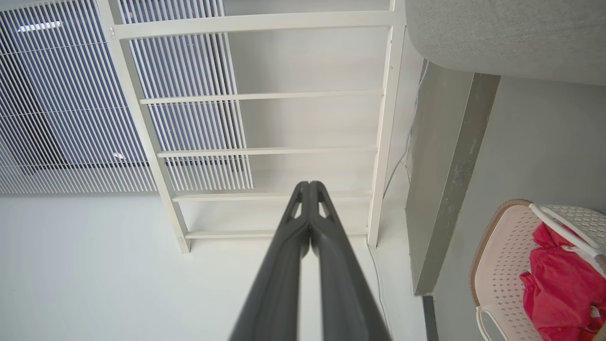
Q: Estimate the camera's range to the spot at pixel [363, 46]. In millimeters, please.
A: Close to 883 mm.
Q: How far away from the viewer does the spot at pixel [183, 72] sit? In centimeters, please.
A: 77.1 cm.
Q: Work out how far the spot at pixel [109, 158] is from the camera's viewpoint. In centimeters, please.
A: Somewhere near 106.0 cm.
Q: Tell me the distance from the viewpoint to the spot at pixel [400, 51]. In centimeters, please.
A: It's roughly 66.8 cm from the lens.
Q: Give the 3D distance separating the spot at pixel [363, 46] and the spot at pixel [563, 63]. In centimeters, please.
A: It's about 81.6 cm.
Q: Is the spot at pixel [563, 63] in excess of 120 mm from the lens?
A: yep
